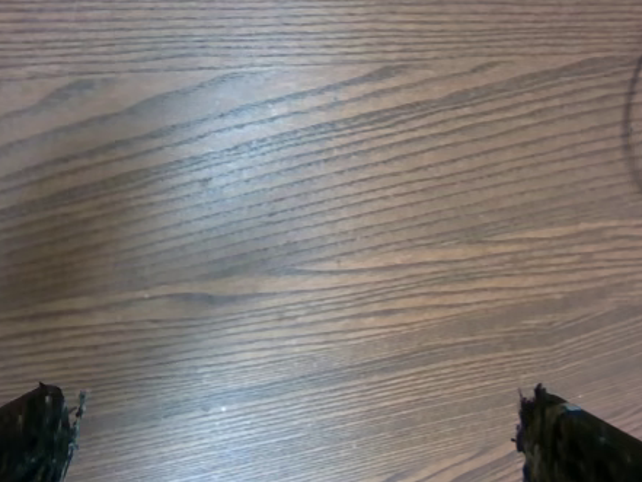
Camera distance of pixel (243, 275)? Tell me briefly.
0.289 m from the camera.
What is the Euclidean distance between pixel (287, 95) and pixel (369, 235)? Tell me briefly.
That's roughly 0.102 m.
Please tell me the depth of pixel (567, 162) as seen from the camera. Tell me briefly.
Around 0.352 m.
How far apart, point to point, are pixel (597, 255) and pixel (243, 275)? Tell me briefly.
Roughly 0.275 m.
